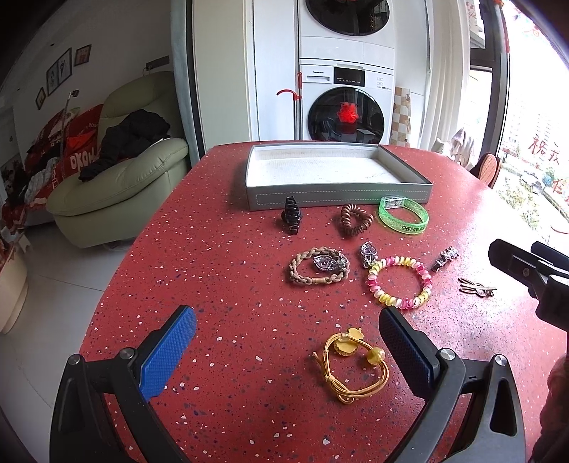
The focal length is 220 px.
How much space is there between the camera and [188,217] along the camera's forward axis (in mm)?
296

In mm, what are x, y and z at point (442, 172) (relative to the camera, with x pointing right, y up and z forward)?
(399, 182, 436)

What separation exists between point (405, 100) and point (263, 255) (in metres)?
1.52

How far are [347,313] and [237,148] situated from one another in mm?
513

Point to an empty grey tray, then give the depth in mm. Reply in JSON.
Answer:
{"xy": [338, 195], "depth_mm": 286}

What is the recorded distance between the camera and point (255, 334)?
162 millimetres

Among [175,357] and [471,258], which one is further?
[471,258]

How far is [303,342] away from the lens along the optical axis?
0.510 ft

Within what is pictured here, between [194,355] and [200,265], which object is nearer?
[194,355]

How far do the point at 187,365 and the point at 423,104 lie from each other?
1.86 meters

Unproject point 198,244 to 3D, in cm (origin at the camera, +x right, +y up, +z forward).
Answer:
(-10.5, -0.1, 24.9)

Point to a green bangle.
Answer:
(404, 214)

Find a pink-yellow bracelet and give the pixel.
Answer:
(400, 282)

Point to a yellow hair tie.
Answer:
(350, 369)

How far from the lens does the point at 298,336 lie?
0.16m

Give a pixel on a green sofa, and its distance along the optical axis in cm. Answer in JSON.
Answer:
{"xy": [117, 185], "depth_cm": 75.8}

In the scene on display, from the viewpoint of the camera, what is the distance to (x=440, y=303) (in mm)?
169

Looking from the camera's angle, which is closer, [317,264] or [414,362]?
[414,362]

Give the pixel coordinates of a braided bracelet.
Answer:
(318, 265)

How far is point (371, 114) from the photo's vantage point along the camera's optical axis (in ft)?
3.69

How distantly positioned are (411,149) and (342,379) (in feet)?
2.22

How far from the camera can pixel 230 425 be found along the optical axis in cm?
10.6

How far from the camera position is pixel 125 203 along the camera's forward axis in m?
0.82
